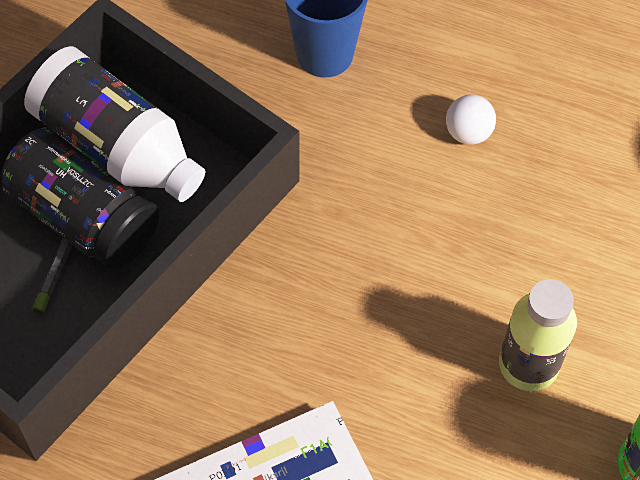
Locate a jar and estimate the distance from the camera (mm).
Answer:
(79, 199), 1075 mm

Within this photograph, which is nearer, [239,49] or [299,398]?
[299,398]

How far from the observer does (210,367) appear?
1.08 meters

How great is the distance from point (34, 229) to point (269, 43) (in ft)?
0.83

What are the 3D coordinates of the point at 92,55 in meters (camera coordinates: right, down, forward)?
(-0.182, -0.148, 1.169)

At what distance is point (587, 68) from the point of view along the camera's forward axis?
3.979ft

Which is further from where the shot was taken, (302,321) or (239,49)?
(239,49)

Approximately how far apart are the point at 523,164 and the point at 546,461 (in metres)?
0.25

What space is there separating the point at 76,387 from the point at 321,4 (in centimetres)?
38.3

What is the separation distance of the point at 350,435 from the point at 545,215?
0.25 m

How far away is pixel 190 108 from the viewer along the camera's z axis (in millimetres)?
1168

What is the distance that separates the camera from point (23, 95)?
1119 mm

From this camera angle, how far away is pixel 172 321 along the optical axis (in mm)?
1101

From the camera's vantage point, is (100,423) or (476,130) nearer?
(100,423)

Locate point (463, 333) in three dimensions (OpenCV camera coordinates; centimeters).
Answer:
(10.8, 7.0, 109.9)

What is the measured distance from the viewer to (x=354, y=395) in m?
1.07

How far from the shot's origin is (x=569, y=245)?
44.68 inches

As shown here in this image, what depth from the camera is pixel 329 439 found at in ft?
3.41
